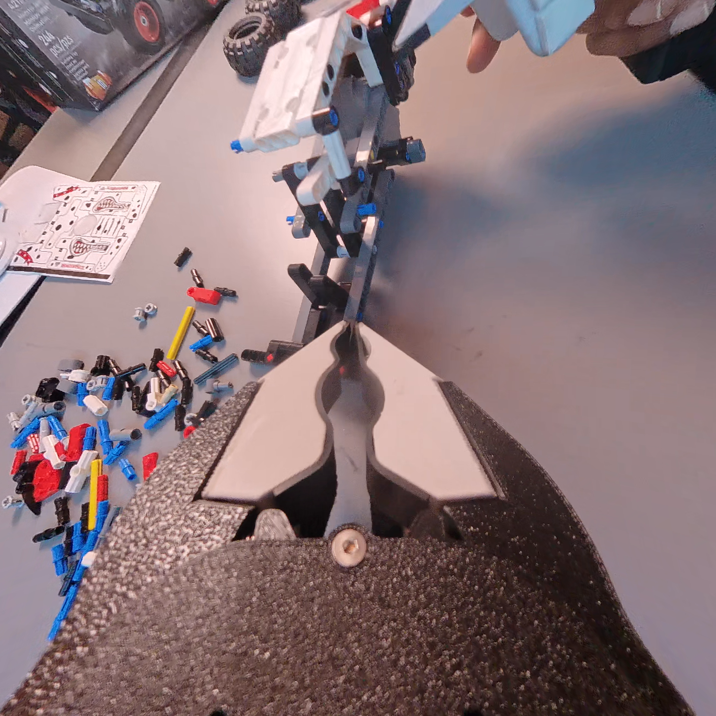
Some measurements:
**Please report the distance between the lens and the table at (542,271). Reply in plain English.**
I'd estimate 16.7 cm.

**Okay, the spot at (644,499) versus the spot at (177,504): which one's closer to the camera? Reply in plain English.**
The closer one is the spot at (177,504).

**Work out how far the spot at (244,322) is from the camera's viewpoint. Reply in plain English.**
Close to 20.2 cm.

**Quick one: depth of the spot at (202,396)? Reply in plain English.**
I'd say 19.0 cm.

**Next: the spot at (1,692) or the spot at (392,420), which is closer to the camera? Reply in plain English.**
The spot at (392,420) is closest.

